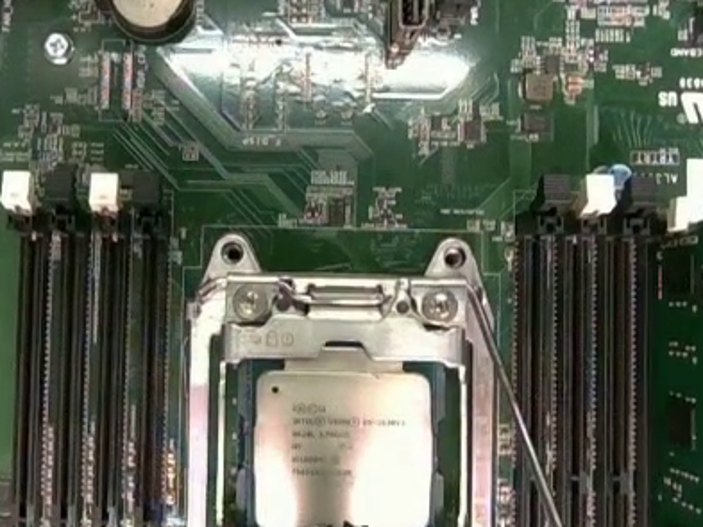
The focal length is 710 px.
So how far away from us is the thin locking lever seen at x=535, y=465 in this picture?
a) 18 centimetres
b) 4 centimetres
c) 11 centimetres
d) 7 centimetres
a
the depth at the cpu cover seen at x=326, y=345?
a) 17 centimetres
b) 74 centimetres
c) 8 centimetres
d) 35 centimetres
a
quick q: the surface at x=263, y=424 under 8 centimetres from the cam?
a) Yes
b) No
b
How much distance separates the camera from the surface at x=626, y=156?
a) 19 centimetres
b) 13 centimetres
a
